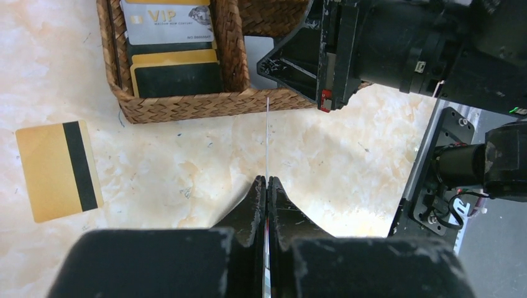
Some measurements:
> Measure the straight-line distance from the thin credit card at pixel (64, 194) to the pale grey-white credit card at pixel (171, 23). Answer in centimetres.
19.7 cm
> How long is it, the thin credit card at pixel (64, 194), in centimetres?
8.5 cm
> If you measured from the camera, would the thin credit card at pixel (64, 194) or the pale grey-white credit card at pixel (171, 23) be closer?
the thin credit card
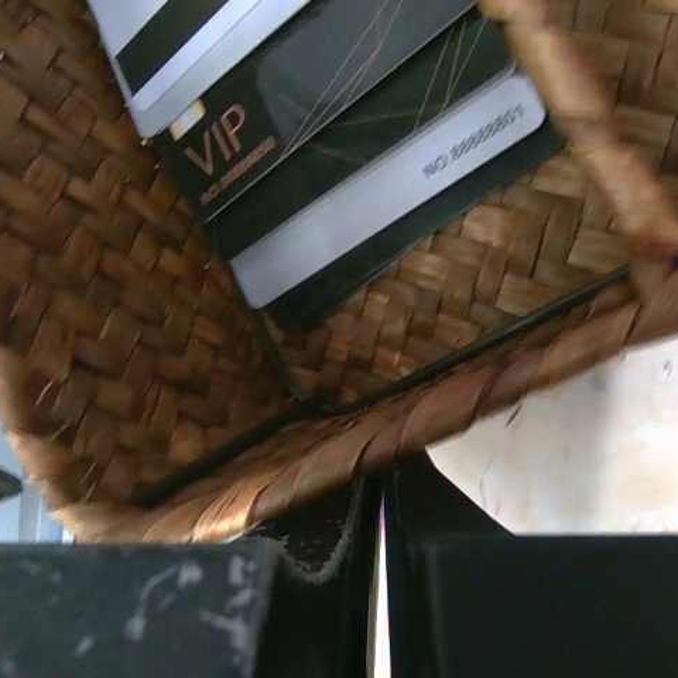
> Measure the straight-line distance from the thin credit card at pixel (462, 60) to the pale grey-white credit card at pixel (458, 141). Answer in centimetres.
1.7 cm
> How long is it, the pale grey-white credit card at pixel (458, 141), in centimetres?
8.7 cm
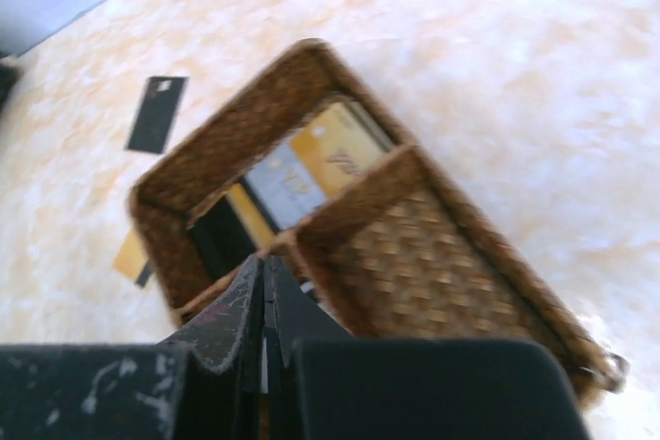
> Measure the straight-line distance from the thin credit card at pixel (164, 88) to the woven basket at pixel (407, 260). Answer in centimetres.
30.3 cm
